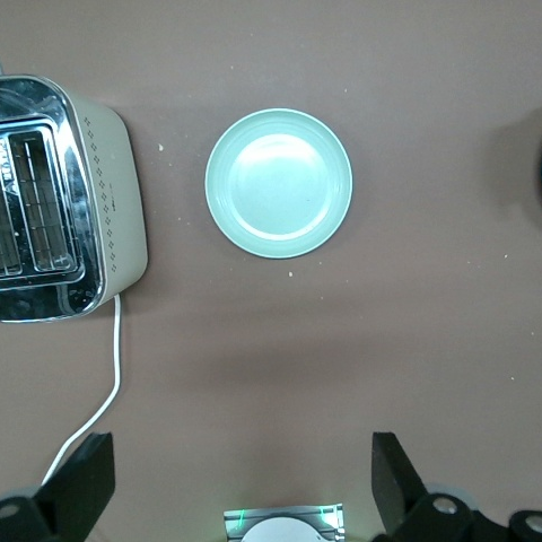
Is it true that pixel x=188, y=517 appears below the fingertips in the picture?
Yes.
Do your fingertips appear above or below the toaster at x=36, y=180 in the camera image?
Below.
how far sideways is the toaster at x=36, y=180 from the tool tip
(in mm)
240 mm left.
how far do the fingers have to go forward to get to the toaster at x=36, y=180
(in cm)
30.9 cm.
